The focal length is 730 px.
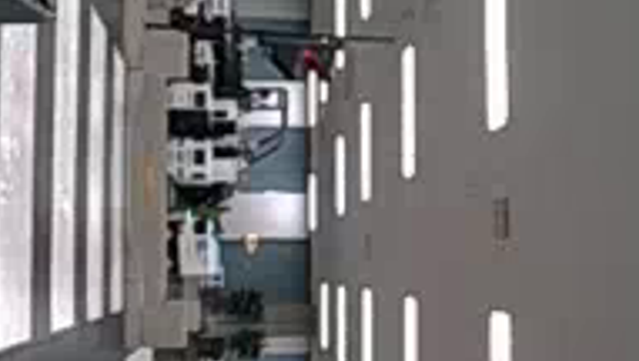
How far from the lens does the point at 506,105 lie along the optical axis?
4577 mm

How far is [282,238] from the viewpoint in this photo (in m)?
12.364

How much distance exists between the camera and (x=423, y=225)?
6.578 metres

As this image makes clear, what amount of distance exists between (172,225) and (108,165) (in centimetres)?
367.1

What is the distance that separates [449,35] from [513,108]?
1.604 m

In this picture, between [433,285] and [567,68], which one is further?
[433,285]

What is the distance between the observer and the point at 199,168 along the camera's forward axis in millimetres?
9675

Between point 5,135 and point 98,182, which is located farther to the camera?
point 98,182

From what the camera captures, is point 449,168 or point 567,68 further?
point 449,168

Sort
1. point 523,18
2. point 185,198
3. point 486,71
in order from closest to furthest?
point 523,18, point 486,71, point 185,198

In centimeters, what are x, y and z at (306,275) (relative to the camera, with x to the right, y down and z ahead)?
(-22.6, 164.2, 1230.7)

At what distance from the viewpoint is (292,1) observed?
11.458 meters

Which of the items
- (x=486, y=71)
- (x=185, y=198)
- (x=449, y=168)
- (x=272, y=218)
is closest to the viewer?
(x=486, y=71)

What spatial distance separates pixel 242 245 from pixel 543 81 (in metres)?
8.805

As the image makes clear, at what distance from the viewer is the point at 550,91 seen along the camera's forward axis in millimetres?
3957

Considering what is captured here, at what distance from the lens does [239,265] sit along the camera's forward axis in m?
12.285

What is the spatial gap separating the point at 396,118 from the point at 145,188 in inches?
107.94

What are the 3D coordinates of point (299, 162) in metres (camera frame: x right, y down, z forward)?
(-0.340, -0.296, 12.431)

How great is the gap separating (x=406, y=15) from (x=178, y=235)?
13.541ft

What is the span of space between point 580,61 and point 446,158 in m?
2.281

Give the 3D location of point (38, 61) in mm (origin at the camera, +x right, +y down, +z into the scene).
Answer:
(-1474, -619, 3845)

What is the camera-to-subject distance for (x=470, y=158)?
5.266 meters

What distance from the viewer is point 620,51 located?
321.3 centimetres
